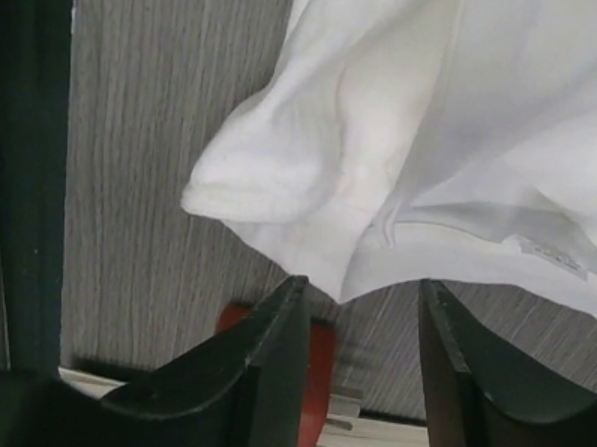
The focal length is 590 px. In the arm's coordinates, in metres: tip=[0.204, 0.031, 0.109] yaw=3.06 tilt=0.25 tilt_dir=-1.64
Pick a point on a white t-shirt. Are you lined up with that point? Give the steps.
White t-shirt: pixel (561, 78)
Where the gripper would land: (366, 125)
Error right in the picture ~ 0.071 m
Error up in the picture ~ 0.020 m
Picture right, in the arm's axes = (cos(yaw), sin(yaw)) = (cos(3.06), sin(3.06)) = (-0.997, 0.082)
Picture up, in the arm's axes = (-sin(yaw), cos(yaw)) = (-0.082, -0.997)
Move = error right * picture right + error up * picture up = 0.071 * (-0.997, 0.082) + 0.020 * (-0.082, -0.997) = (-0.072, -0.014) m
Goal = tip + move = (0.204, 0.031) + (-0.072, -0.014) = (0.132, 0.017) m
Length of the move = sqrt((-0.072)**2 + (-0.014)**2) = 0.073 m
Lined up (within 0.02 m)? 0.073 >= 0.02, so no
